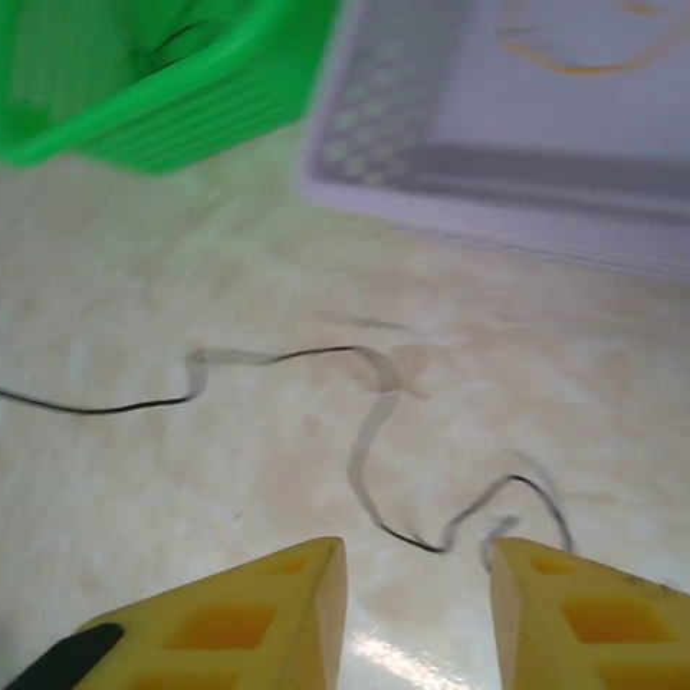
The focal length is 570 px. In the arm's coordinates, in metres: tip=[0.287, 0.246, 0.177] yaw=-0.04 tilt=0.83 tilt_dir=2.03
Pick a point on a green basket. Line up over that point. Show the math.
Green basket: pixel (143, 85)
Where the gripper would land: (600, 522)
Gap right in the image ≈ -0.177 m
Gap up in the image ≈ 0.205 m
Image right, in the arm's axes = (cos(yaw), sin(yaw)) = (cos(-0.04), sin(-0.04)) = (0.999, -0.040)
Image up, in the arm's axes = (-sin(yaw), cos(yaw)) = (0.040, 0.999)
Move = gap right · image right + gap up · image up = -0.177 · (0.999, -0.040) + 0.205 · (0.040, 0.999) = (-0.169, 0.212) m
New position = tip + move = (0.287, 0.246) + (-0.169, 0.212) = (0.118, 0.458) m
Distance to move = √((-0.169)² + 0.212²) = 0.271 m
Lined up to begin with (within 0.02 m)? 0.271 ≥ 0.02, so no
